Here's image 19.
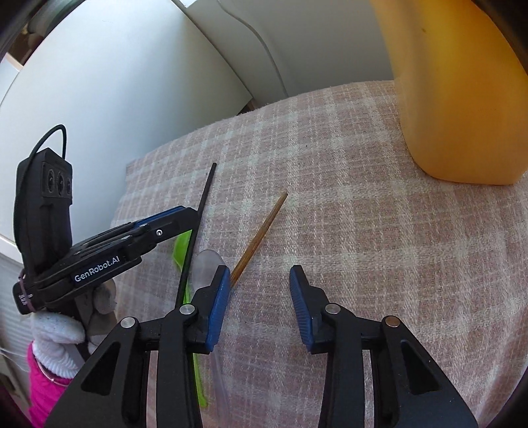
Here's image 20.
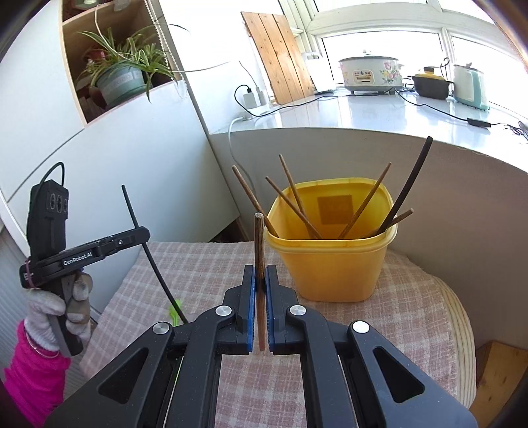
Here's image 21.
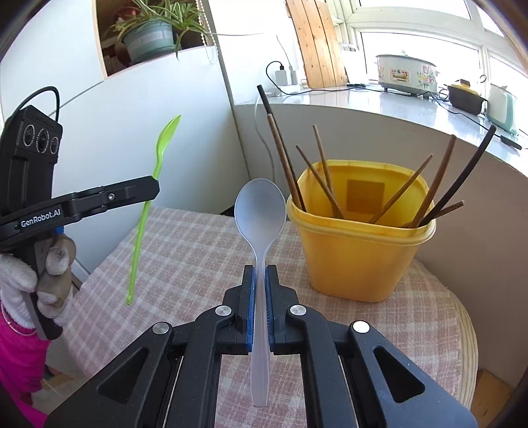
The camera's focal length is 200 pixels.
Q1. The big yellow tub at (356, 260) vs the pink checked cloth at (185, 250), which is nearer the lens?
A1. the big yellow tub

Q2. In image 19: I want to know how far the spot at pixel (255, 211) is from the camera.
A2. 161 mm

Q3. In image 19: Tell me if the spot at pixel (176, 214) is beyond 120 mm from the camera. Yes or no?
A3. yes

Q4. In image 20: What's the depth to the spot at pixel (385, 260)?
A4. 286 mm

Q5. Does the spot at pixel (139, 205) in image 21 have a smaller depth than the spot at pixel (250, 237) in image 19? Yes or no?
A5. no

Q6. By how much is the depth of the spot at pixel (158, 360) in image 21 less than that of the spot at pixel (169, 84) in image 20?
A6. 388 mm

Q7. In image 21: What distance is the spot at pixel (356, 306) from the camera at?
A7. 219 mm

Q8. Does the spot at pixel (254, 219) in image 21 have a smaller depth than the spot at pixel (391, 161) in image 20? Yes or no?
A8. yes

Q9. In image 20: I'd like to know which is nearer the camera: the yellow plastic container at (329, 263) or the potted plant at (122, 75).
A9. the yellow plastic container

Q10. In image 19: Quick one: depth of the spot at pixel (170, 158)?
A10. 268 mm

